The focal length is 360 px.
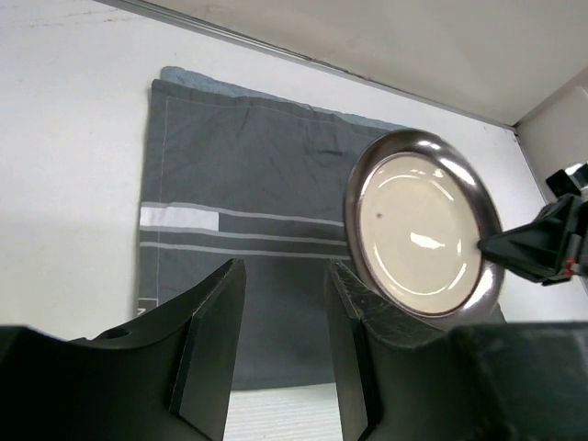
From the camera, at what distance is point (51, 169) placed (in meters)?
0.380

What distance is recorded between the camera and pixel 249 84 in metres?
0.562

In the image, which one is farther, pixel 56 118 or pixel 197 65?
pixel 197 65

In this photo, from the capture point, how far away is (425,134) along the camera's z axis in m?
0.399

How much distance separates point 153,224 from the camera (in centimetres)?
39.5

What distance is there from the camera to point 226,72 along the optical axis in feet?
1.817

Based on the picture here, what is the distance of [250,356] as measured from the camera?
0.382 metres

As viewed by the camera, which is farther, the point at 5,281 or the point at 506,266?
the point at 506,266

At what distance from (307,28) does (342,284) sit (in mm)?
630

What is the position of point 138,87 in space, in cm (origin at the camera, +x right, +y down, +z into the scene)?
(-20.9, -18.2, 47.1)

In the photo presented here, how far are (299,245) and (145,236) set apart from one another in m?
0.186

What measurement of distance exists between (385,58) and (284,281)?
1.676 feet

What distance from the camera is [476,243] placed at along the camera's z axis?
1.365 ft

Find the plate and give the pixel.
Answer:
(418,234)

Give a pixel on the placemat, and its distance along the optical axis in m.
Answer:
(248,175), 0.477 m

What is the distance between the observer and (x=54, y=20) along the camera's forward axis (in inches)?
18.28

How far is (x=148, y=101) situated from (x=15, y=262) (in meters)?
0.250

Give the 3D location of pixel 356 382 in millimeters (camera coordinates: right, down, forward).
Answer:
(12, 32, 72)
